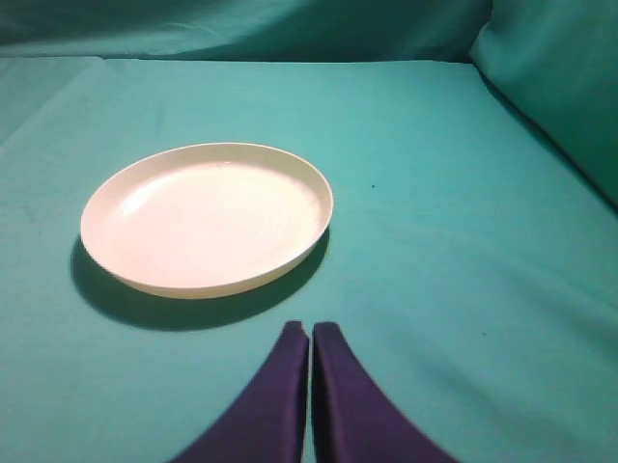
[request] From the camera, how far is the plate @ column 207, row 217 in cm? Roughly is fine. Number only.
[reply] 38
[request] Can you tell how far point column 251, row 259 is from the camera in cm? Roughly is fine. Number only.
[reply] 34
